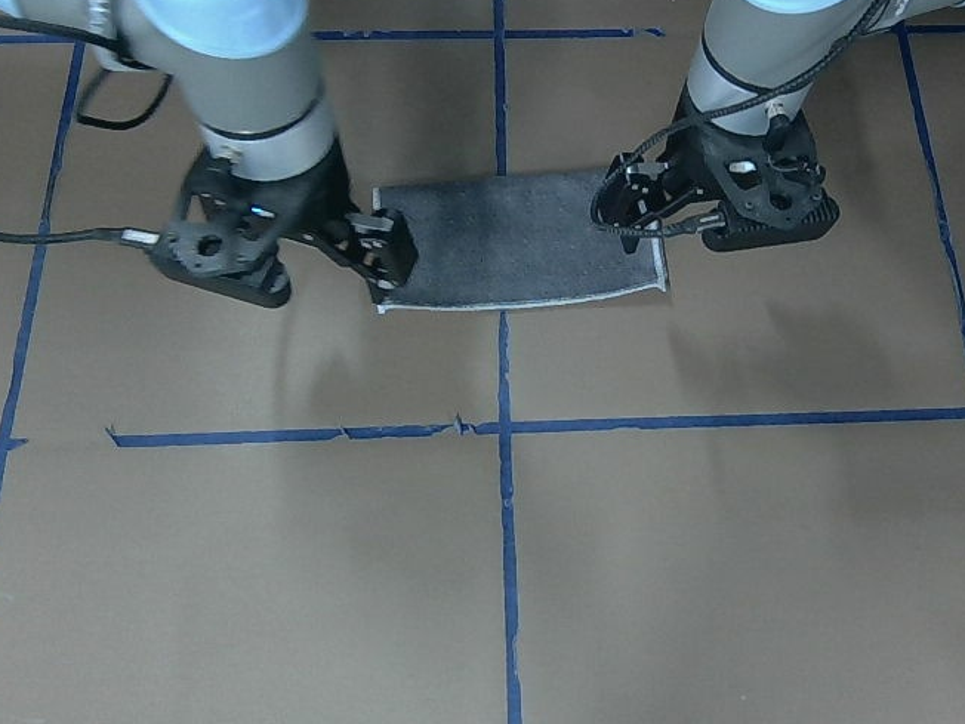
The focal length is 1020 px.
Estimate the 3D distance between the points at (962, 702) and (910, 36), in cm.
62.1
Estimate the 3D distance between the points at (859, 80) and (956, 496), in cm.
41.2
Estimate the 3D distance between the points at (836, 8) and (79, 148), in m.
0.69
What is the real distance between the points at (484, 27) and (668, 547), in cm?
53.1
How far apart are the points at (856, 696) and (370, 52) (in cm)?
70.3
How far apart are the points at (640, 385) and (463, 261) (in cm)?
18.6
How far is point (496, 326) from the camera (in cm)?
87.3
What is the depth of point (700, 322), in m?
0.88
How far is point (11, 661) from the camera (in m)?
0.75
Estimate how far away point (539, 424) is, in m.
0.84
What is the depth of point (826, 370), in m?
0.86
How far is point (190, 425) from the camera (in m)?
0.82
